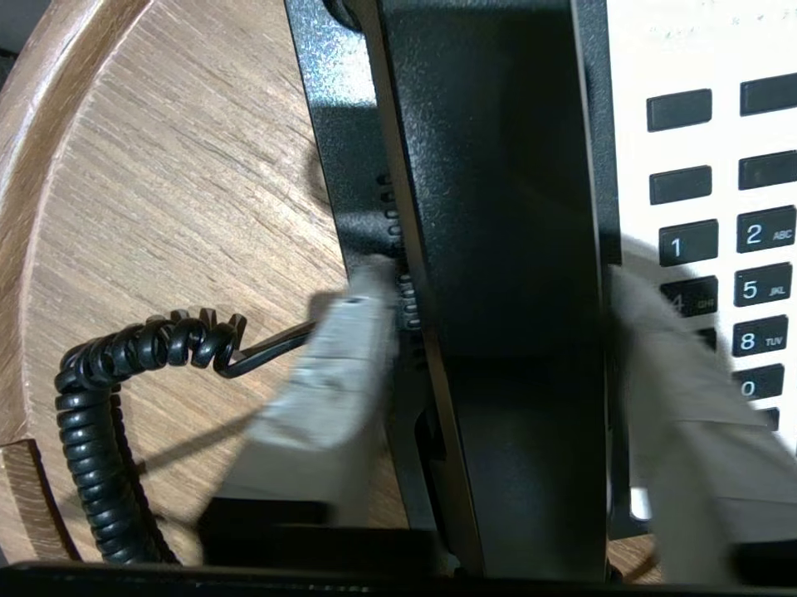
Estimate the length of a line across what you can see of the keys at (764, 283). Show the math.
Real span ≈ 1.6 cm
Endpoints: (735, 289), (791, 279)
Span in pixels = sqrt((791 - 735)^2 + (289 - 279)^2) = 57 px
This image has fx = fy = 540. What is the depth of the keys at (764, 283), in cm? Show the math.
Depth = focal length * real span / span in pixels = 540 * 1.6 / 57 = 15.2 cm
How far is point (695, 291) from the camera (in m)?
0.145
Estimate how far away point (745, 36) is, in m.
0.125
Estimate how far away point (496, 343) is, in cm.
11.7
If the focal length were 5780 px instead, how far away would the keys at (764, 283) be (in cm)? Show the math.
Depth = focal length * real span / span in pixels = 5780 * 1.6 / 57 = 162.2 cm
